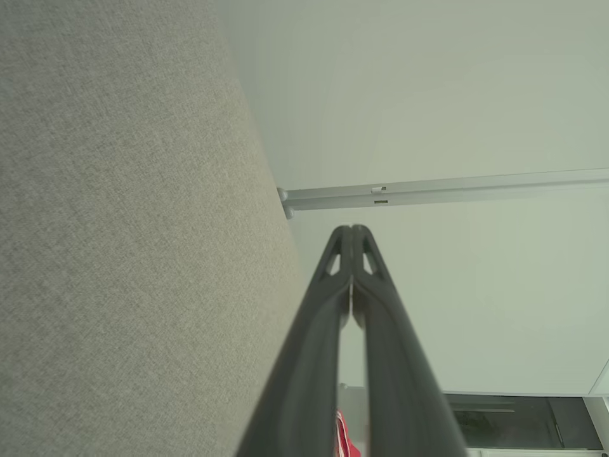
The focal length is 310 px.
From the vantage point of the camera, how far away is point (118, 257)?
202 mm

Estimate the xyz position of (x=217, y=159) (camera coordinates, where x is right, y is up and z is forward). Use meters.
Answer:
(-0.083, 0.067, 0.310)

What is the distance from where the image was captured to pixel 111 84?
0.663 ft

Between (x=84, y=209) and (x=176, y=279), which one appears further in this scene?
(x=176, y=279)

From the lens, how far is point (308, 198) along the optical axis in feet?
2.613

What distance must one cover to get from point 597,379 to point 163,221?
1.546 metres

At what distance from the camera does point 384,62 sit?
551 mm

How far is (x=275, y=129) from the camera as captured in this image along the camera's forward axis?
693mm

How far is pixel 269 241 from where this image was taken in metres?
0.410

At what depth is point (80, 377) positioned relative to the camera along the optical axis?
179 millimetres

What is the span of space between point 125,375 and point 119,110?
0.167 m

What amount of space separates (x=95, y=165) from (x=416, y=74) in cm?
55.7

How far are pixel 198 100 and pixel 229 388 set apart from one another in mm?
268

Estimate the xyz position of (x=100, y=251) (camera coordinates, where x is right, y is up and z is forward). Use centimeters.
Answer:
(-11.7, -1.3, 19.1)

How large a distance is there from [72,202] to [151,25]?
0.150m

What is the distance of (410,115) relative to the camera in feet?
1.982

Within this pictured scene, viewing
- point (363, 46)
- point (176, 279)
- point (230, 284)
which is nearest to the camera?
point (176, 279)

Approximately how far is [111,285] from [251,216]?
18.3 cm

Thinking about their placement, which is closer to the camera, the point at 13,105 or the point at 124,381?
the point at 13,105

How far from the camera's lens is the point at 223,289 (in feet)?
1.000

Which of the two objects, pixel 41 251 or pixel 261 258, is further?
pixel 261 258

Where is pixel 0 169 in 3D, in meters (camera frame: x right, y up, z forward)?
(-0.136, 0.027, 0.147)

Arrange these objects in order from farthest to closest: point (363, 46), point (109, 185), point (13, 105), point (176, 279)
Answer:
point (363, 46), point (176, 279), point (109, 185), point (13, 105)
